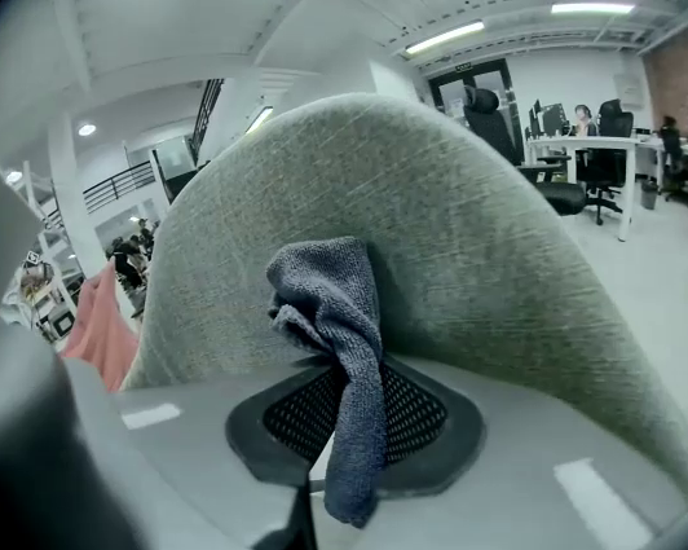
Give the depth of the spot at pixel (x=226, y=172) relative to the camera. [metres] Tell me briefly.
Along the camera's viewing axis, the spot at pixel (x=226, y=172) is 0.124 metres out.

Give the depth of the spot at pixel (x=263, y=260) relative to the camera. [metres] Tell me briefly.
Along the camera's viewing axis, the spot at pixel (x=263, y=260) is 0.132 metres out.

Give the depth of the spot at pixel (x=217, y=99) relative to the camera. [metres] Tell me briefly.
Along the camera's viewing axis, the spot at pixel (x=217, y=99) is 2.457 metres out.

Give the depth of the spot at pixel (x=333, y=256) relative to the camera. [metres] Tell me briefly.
Along the camera's viewing axis, the spot at pixel (x=333, y=256) is 0.094 metres out.

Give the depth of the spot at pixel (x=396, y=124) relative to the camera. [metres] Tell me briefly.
Along the camera's viewing axis, the spot at pixel (x=396, y=124) is 0.067 metres out.

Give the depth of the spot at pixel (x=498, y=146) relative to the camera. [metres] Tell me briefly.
Along the camera's viewing axis, the spot at pixel (x=498, y=146) is 0.804 metres out.

